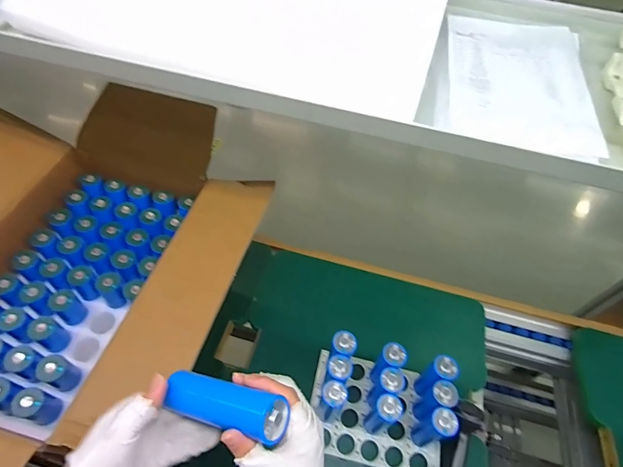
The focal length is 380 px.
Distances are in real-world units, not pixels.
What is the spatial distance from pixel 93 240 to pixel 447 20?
685mm

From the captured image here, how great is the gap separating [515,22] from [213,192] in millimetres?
520

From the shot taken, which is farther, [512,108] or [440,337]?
[440,337]

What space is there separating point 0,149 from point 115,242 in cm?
28.8

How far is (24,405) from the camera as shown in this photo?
54.7cm

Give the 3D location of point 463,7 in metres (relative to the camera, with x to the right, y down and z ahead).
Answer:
(0.191, -0.285, 0.484)

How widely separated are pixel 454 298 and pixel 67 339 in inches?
31.16

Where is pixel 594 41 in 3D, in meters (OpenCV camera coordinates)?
(0.340, -0.231, 0.462)

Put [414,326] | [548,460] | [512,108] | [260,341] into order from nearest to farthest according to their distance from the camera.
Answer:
1. [512,108]
2. [260,341]
3. [414,326]
4. [548,460]

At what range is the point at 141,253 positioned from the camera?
0.71 m

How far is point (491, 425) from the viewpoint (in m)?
1.22

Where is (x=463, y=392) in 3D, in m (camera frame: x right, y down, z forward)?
(0.307, 0.321, 0.777)

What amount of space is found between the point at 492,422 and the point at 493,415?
0.186ft

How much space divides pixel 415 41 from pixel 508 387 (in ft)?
3.69

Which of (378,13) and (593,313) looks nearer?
(378,13)

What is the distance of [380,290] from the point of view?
925 millimetres

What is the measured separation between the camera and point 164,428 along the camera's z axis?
1.336 ft

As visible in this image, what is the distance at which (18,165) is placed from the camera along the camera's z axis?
761 mm

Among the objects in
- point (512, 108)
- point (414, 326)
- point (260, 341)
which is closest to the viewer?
point (512, 108)

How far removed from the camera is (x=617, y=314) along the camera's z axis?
86.1 cm

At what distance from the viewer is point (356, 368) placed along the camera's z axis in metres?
0.76

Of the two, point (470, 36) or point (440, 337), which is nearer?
point (470, 36)

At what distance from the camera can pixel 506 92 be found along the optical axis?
423 mm
